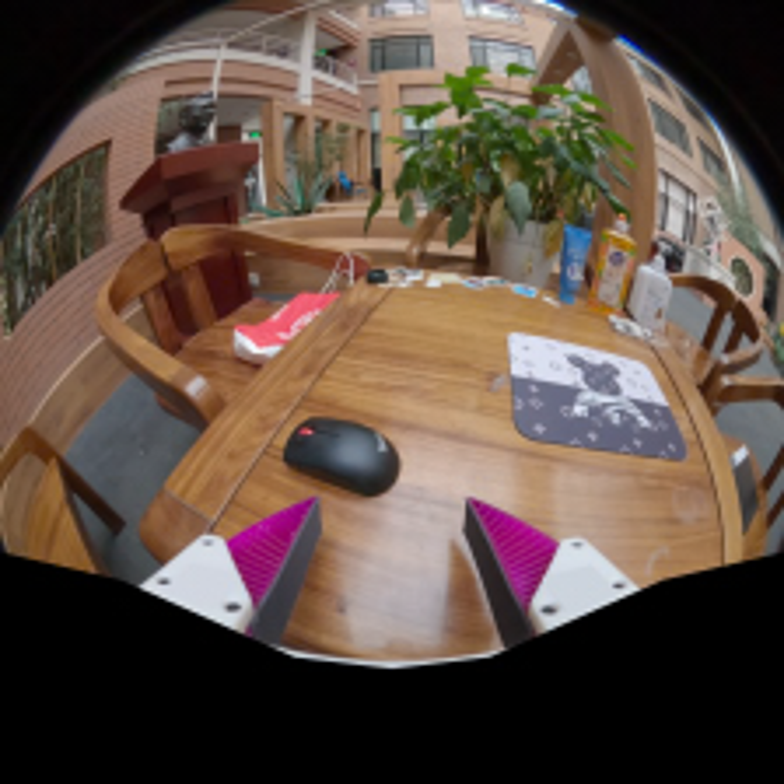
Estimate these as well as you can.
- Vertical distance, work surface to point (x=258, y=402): 0.000 m
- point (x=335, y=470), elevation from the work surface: 0.018 m
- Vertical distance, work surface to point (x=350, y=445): 0.026 m
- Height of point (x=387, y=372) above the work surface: 0.000 m
